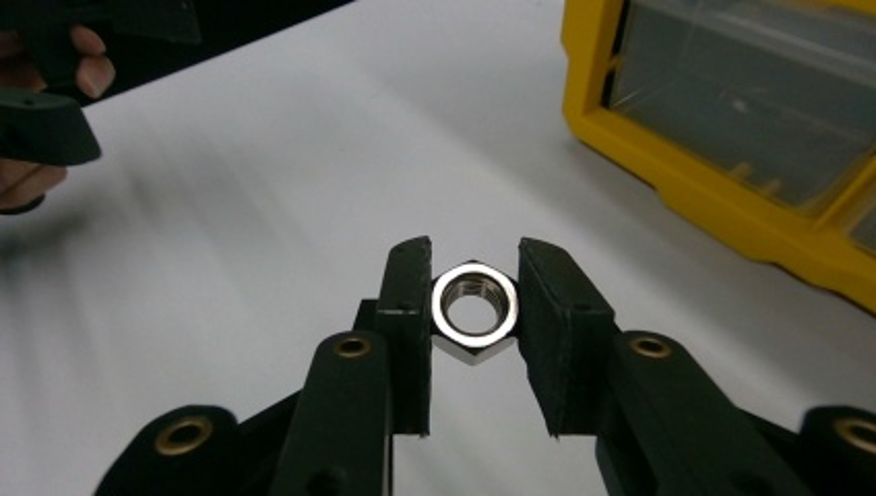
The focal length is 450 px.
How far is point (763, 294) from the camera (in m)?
0.201
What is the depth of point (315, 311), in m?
0.219
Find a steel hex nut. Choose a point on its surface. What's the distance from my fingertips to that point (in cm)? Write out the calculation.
Where the fingertips would meet: at (472, 273), depth ≈ 11.2 cm
Steel hex nut: at (472, 280), depth ≈ 9.1 cm
Ahead = object depth - fingertip depth = 9.1 - 11.2 = -2.1 cm
Right of the fingertips ≈ -0.2 cm
Down from the fingertips ≈ 0.0 cm
Total distance = sqrt(ahead^2 + right^2 + down^2) = sqrt((-2.1)^2 + (-0.2)^2 + 0.0^2) = 2.1 cm
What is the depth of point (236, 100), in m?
0.341
